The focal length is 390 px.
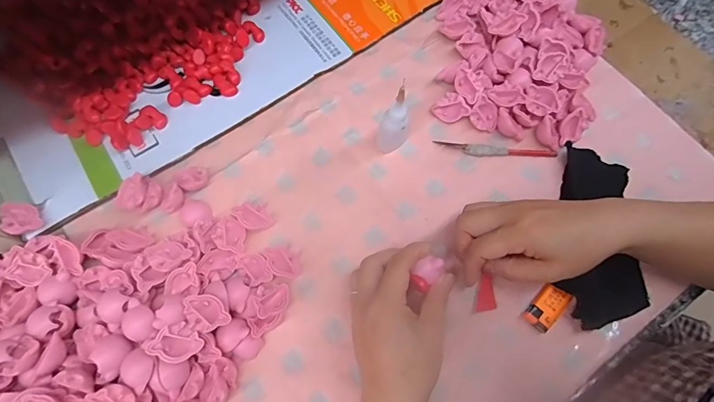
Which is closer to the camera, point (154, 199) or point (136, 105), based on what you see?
point (154, 199)

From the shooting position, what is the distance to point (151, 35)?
0.402 meters

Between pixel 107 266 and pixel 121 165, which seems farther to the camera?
pixel 121 165

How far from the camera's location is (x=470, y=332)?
33.9cm

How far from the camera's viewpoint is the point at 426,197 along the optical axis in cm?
38.4

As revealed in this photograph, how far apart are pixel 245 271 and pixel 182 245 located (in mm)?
58

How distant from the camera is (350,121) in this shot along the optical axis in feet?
1.333

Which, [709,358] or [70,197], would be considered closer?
[709,358]

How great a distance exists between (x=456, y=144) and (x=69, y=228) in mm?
382

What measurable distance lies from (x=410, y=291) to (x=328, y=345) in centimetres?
8.9

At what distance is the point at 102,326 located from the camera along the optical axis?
1.028ft

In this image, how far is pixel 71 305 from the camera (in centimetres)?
33.1

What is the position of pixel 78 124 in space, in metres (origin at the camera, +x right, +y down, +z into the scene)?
(-0.271, -0.075, 0.383)

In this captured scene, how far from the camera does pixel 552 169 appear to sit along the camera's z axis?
1.264 feet

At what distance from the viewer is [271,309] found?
0.327 meters

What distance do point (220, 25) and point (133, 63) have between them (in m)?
0.097

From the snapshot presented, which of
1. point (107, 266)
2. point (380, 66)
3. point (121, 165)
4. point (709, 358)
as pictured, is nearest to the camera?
point (709, 358)

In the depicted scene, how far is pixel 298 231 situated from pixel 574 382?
26.7cm

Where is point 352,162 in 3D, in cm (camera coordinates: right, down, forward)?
(-0.5, -3.8, 39.0)

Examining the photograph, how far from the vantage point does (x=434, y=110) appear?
1.323 feet

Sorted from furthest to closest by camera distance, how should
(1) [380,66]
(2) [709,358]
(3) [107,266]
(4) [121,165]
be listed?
(1) [380,66] → (4) [121,165] → (3) [107,266] → (2) [709,358]

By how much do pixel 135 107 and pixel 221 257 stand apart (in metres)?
0.186

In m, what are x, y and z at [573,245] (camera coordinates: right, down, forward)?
(0.161, 0.033, 0.292)
